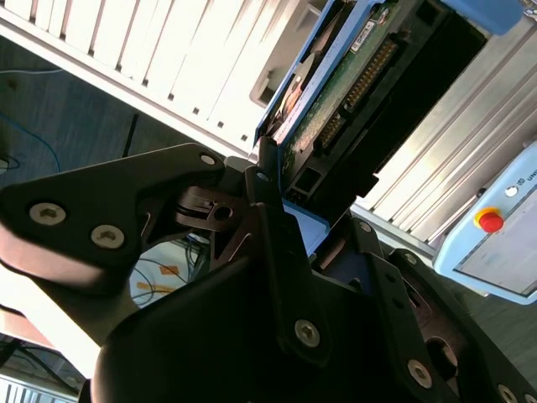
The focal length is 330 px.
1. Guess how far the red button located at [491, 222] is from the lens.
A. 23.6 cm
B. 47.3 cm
B.
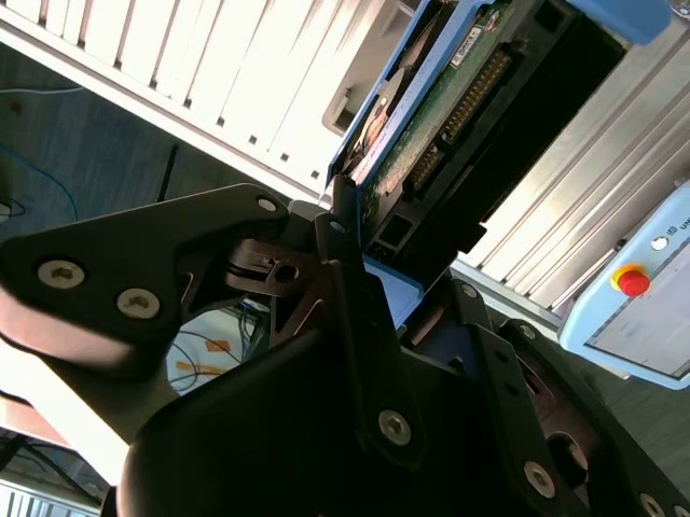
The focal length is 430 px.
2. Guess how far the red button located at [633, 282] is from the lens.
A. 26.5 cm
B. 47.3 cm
B.
